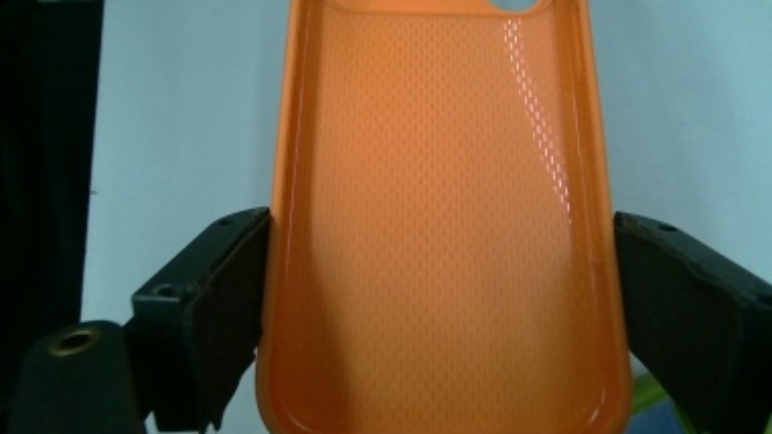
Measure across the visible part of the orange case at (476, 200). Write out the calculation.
Physical size ≈ 6.7 cm
Endpoints: (272, 200), (608, 200)
Size in the image = 608 − 272 = 336 px
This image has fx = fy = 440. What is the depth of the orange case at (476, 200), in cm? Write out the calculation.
Depth = focal length × physical size / size in the image = 440 × 6.7 / 336 = 8.8 cm
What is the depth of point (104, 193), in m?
0.185
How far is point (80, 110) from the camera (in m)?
0.303
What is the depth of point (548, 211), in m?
0.094
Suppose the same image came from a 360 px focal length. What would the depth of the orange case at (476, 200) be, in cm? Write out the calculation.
Depth = focal length × physical size / size in the image = 360 × 6.7 / 336 = 7.2 cm
